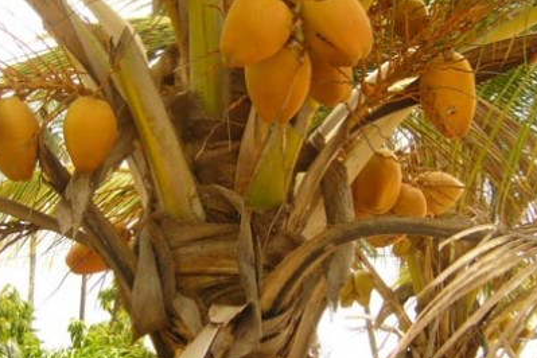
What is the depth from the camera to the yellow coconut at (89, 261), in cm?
235.4
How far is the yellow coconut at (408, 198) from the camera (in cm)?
231.4
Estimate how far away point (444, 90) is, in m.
1.98
